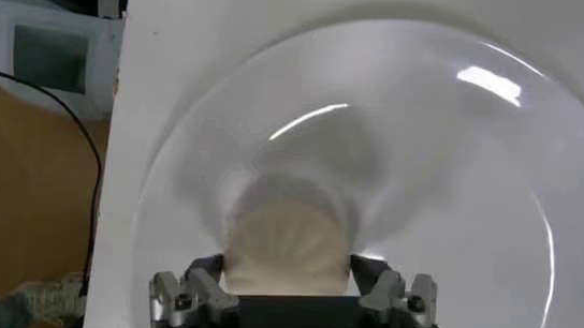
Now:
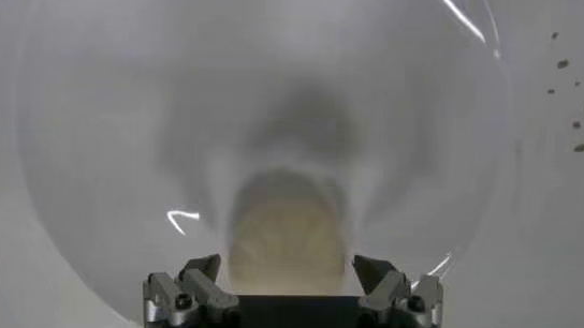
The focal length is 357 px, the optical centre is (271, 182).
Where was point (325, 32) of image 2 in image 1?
[435, 183]
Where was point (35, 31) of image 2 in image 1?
[155, 176]
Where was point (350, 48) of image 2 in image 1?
[460, 201]
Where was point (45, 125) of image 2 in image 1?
[152, 260]
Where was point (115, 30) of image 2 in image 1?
[225, 172]
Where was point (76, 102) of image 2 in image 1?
[182, 238]
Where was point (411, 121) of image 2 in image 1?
[521, 280]
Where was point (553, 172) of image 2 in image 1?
out of view
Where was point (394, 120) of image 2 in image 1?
[502, 277]
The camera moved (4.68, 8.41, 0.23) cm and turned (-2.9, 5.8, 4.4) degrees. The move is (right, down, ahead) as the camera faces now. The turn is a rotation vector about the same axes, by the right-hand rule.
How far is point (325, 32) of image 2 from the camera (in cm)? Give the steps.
In image 1: (435, 183)
Lens distortion: small
With the camera's turn undone = (435, 183) rotated by (2.9, -5.8, -4.4) degrees = (392, 154)
Disparity in y = 154 - 32 = 122 px
Pixels from centre = 154 - 182 = -28 px
Depth = (focal length * move down - pixels from centre * move ahead) / disparity = (357 * 8.41 - (-28) * 0.23) / 122 = (3002.37 - (-6.44)) / 122 = 3008.81 / 122 = 24.7 cm
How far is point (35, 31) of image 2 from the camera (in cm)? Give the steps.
In image 1: (155, 176)
Lens distortion: small
With the camera's turn undone = (155, 176) rotated by (2.9, -5.8, -4.4) degrees = (113, 168)
Disparity in y = 168 - 31 = 137 px
Pixels from centre = 168 - 182 = -14 px
Depth = (focal length * move down - pixels from centre * move ahead) / disparity = (357 * 8.41 - (-14) * 0.23) / 137 = (3002.37 - (-3.22)) / 137 = 3005.59 / 137 = 21.9 cm
